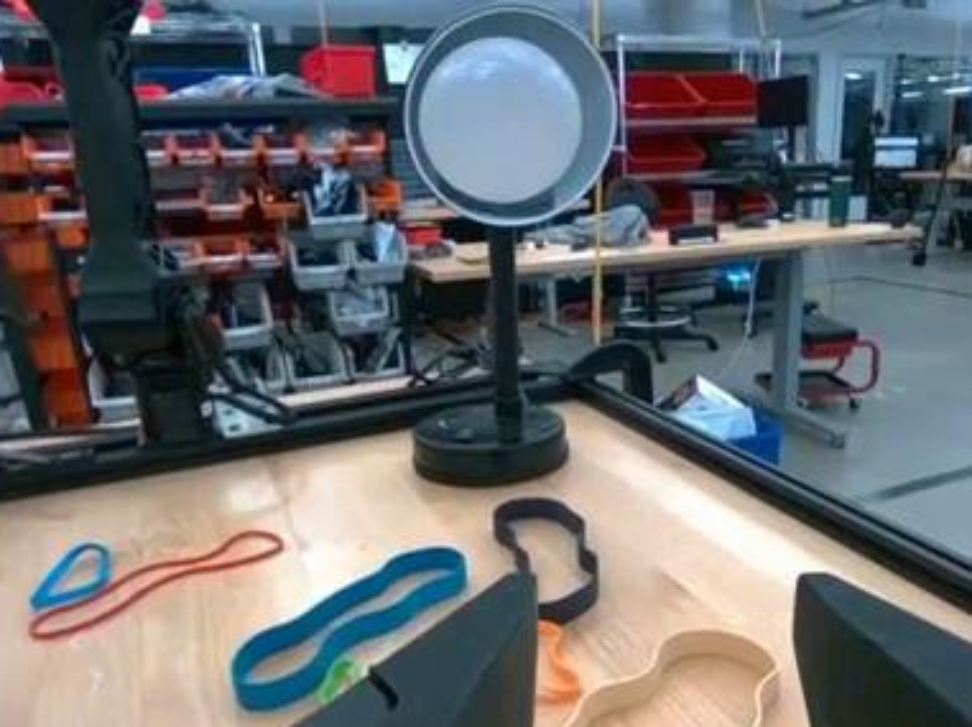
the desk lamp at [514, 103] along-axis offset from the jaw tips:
16.6 inches
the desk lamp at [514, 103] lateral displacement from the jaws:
left: 2.0 inches
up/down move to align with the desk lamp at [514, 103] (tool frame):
up: 3.2 inches
